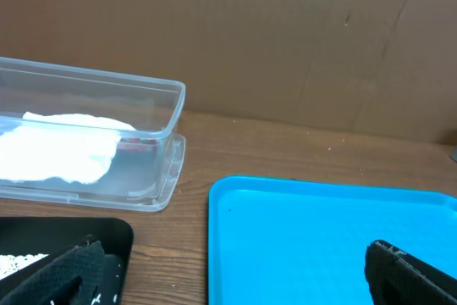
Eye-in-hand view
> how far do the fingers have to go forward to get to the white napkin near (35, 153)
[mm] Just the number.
199
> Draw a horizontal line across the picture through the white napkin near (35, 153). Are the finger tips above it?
no
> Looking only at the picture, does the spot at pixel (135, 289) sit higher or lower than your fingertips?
lower
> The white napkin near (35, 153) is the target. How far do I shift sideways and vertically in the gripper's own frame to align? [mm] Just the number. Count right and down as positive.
-222, 60
